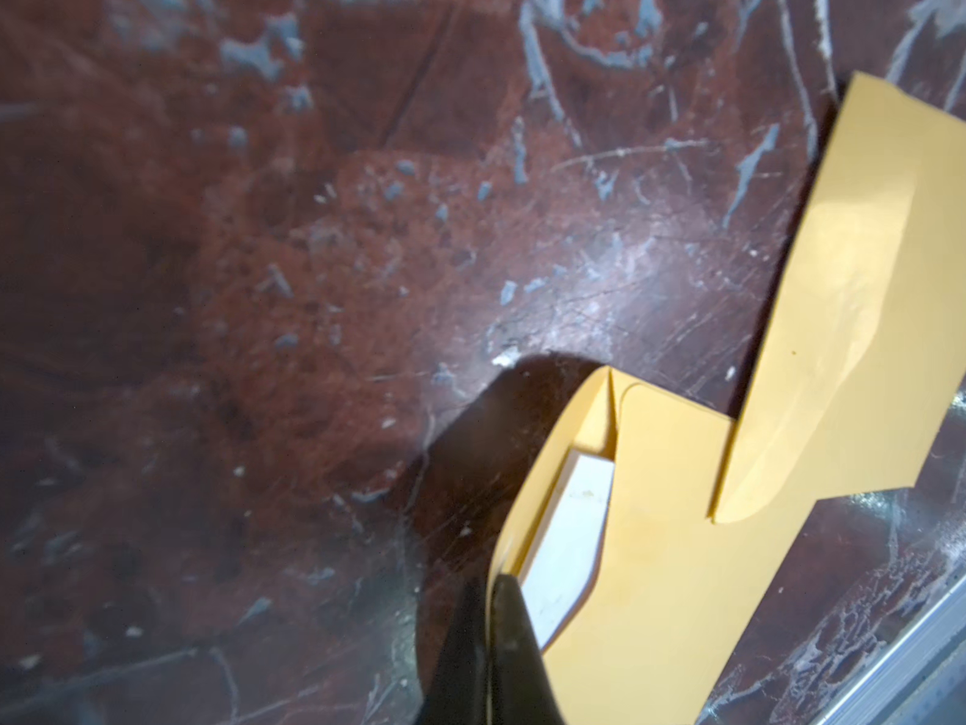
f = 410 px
Prompt: Determine the left-right offset of the yellow envelope @ 918,222 from the fingertips. (Unit: cm) No need to be exact. Leave out the unit. Use signs: + is left.
Response: -12

Prompt: Along the approach direction, how far is the yellow envelope @ 918,222 past the fingertips? (Unit: cm) No need to be exact. Leave out the unit.
Response: 6

Prompt: What vertical correction in the tool frame aligns the tool tip with the yellow envelope @ 918,222? (Unit: cm) No need to be exact. Leave out the unit. Count down as positive.
Response: -7

